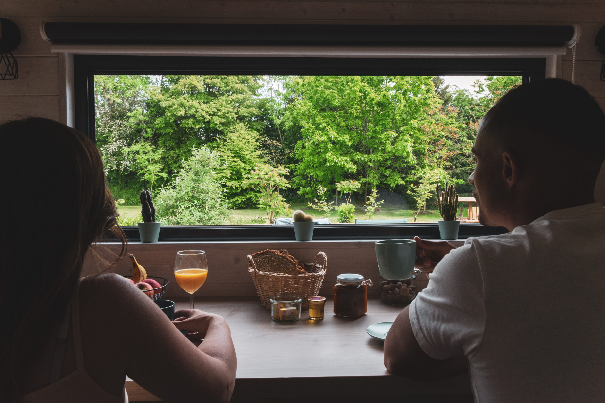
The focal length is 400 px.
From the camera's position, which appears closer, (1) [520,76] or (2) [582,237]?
(2) [582,237]

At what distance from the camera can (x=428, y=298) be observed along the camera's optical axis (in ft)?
2.58

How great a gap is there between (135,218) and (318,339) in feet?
3.79

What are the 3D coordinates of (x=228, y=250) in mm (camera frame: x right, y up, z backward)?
(-321, -210, -1746)

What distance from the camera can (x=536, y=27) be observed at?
1703 millimetres

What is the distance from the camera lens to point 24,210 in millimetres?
658

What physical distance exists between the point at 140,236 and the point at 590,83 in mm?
2117

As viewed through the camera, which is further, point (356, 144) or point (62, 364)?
point (356, 144)

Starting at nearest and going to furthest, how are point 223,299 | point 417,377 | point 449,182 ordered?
point 417,377, point 223,299, point 449,182

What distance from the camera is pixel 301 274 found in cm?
156

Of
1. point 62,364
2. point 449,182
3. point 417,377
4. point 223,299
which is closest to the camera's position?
point 62,364

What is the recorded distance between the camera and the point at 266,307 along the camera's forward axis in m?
1.54

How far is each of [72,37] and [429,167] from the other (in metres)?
1.67

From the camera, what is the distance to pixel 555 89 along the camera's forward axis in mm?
807

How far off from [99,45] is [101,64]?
207 millimetres

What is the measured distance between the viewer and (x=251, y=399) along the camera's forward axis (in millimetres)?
1458

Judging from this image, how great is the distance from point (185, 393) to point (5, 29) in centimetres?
169

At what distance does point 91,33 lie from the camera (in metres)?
1.63

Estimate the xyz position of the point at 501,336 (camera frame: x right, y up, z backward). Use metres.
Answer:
(0.34, -0.23, -0.69)

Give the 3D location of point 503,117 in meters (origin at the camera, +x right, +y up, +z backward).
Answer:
(0.42, 0.18, -0.85)

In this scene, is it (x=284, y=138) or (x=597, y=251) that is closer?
(x=597, y=251)

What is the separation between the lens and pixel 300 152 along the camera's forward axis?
1953 millimetres

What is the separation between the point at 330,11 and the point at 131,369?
1.57m
